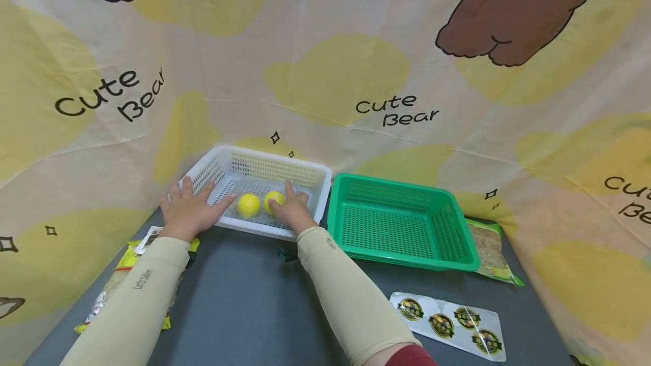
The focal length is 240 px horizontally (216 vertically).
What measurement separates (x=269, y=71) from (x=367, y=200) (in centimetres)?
46.5

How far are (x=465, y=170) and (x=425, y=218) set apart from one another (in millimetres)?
196

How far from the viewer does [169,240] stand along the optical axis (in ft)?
1.352

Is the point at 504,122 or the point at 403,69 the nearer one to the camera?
the point at 403,69

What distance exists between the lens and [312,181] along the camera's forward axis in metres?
0.729

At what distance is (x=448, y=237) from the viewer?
2.121 ft

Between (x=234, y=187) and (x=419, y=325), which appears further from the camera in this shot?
(x=234, y=187)

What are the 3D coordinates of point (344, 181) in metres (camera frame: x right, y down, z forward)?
(0.045, -0.002, 0.691)

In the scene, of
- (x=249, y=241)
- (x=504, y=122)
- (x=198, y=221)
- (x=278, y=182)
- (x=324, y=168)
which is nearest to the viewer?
(x=198, y=221)

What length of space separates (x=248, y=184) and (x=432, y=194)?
0.559 meters

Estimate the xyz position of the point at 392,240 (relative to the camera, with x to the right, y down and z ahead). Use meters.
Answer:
(0.178, 0.182, 0.673)

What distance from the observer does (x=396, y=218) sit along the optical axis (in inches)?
28.70

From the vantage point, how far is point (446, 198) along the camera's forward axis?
0.693 meters

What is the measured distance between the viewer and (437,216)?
71.1 centimetres

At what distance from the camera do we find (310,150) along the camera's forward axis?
0.673 meters

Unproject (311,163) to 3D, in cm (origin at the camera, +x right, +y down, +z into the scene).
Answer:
(-5.2, -6.0, 70.1)

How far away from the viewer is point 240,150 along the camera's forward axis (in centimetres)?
70.7

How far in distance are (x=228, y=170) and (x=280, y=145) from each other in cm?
19.7

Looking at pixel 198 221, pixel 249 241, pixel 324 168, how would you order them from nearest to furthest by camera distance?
pixel 198 221, pixel 249 241, pixel 324 168

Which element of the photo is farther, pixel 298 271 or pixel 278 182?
pixel 278 182

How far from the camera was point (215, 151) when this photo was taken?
68.2cm

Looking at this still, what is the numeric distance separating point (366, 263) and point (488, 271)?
0.320 m

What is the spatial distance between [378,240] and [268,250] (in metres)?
0.294
